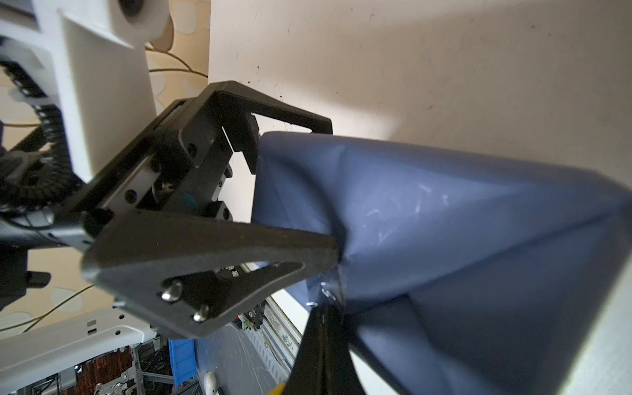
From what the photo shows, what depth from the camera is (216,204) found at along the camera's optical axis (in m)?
0.143

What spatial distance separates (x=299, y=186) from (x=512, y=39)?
0.558ft

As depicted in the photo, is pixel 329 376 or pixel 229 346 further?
pixel 229 346

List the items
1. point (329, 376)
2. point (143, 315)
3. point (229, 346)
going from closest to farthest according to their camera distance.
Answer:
point (329, 376) → point (143, 315) → point (229, 346)

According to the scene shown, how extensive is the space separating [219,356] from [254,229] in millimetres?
699

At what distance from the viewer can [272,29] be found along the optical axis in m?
0.330

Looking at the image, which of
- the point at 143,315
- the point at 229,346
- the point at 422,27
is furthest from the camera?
the point at 229,346

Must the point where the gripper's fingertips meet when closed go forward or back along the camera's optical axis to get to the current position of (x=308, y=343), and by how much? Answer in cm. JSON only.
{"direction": "back", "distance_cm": 1.9}

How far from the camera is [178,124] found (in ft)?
0.381

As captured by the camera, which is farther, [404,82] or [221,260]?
[404,82]

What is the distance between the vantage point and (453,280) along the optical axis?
2.50 inches

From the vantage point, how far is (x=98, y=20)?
0.219ft

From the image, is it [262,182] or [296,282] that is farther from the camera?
[262,182]

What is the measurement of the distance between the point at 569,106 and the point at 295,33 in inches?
11.38

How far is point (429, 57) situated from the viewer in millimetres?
182

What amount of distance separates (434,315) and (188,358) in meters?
0.963

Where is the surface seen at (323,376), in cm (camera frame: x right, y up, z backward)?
(0.0, -5.2, -6.6)

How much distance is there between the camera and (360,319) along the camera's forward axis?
86 mm

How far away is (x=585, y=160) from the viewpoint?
0.129 meters

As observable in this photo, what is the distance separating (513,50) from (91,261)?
23.6 centimetres

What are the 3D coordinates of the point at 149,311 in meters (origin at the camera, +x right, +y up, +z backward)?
(-0.065, -0.042, -0.082)

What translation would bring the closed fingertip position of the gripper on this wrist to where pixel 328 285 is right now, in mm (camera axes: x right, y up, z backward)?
(3, 12, -4)

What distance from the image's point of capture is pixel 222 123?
15.3 cm

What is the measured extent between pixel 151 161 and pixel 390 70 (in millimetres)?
200

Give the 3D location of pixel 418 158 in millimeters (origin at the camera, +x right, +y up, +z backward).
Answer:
(29, 10, -68)

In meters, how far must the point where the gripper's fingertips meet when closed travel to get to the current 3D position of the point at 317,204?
0.046

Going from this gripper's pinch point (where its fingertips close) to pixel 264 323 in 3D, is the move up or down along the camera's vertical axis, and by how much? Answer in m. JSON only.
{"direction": "down", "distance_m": 0.178}
